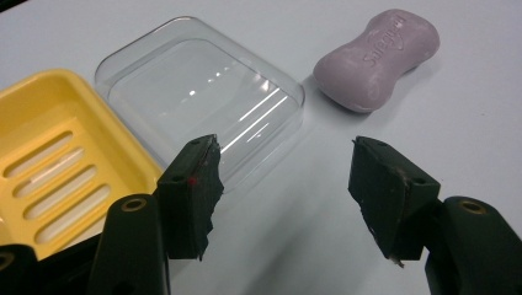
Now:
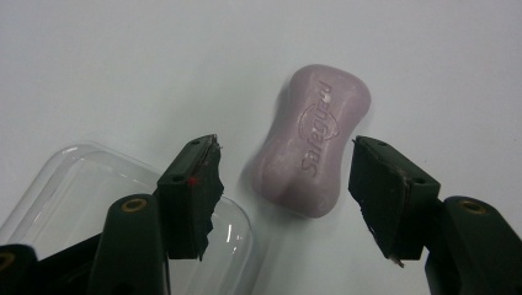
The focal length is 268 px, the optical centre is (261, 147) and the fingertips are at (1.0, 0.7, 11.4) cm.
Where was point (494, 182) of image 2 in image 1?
out of view
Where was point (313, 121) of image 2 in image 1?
[382, 35]
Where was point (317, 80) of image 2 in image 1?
[394, 13]
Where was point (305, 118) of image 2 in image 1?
[376, 33]
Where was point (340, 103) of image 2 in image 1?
[411, 31]
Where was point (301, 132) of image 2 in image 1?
[370, 40]
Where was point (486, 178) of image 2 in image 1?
out of view
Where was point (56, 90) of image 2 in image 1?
out of view
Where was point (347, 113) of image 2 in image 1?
[415, 41]
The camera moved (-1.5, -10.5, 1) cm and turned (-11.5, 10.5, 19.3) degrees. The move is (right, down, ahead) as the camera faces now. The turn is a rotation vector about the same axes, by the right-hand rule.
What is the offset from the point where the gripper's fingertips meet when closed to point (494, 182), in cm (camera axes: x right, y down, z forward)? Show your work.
Same point in image 1: out of view, so can't triangulate
Estimated depth ≈ 16.5 cm
Right of the camera ≈ 14.5 cm
Down from the camera ≈ 2.2 cm
From the fingertips = (right, down, depth) - fingertips = (14.5, 2.2, 16.5) - (1.0, 0.7, 11.4) = (13.5, 1.5, 5.1) cm
Between the fingers? no
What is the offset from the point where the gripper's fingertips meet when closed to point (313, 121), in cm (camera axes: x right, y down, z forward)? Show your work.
Same point in image 1: (382, 35)
Lens distortion: small
Corrected for the turn = (382, 35) rotated by (11.5, -10.5, -19.3) degrees = (284, -55)
Disparity in y = -55 - 121 = -176 px
Pixels from centre = -55 - 147 = -202 px
Depth = (focal length * move down - pixels from centre * move ahead) / disparity = (268 * (-10.5) - (-202) * 1) / (-176) = (-2814 - (-202)) / (-176) = -2612 / (-176) = 14.8 cm
Right of the camera = (x - centre x) * depth / focal length = (313 - 261) * 14.8 / 268 = 2.9 cm
Down from the camera = (y - centre y) * depth / focal length = (121 - 147) * 14.8 / 268 = -1.4 cm
From the fingertips = (right, down, depth) - fingertips = (2.9, -1.4, 14.8) - (1.0, 0.7, 11.4) = (1.9, -2.1, 3.4) cm
Between the fingers? no
